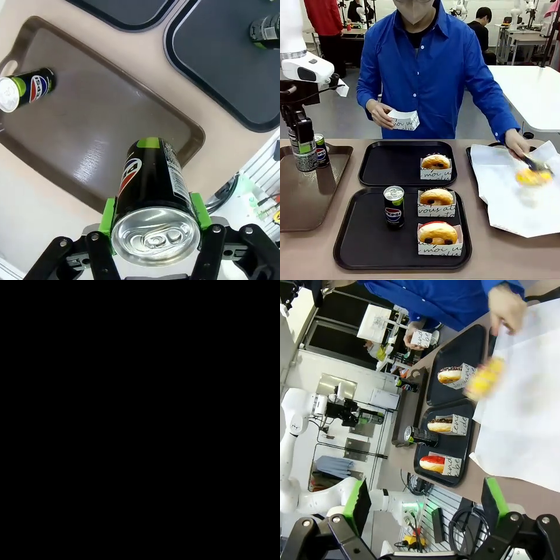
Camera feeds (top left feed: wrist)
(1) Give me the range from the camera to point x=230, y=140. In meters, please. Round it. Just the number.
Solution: 0.37
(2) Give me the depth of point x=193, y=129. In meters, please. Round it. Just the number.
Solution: 0.36
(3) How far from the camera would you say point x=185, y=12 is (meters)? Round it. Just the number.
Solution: 0.29
